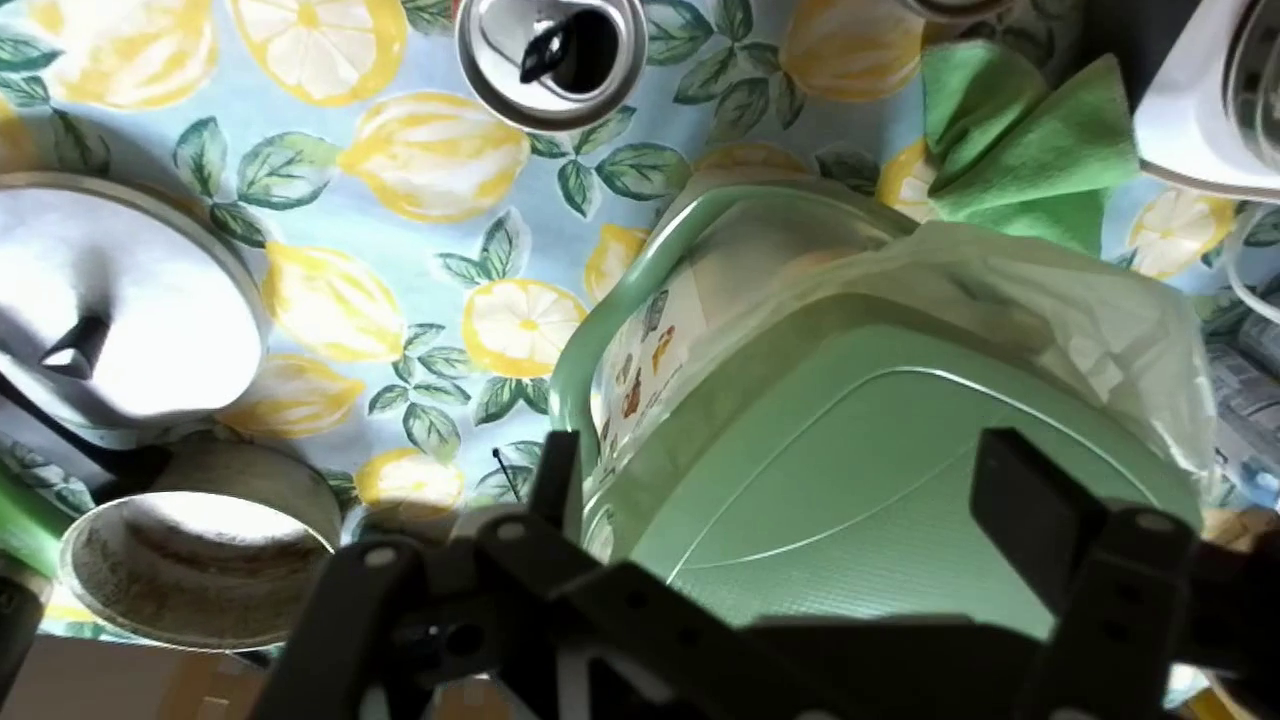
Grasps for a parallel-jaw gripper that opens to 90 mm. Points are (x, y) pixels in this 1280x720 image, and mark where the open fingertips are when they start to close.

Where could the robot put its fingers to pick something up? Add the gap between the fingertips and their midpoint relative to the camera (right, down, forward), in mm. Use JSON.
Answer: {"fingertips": [[0, 326], [159, 343]], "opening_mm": 68, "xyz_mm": [-288, -16, 375]}

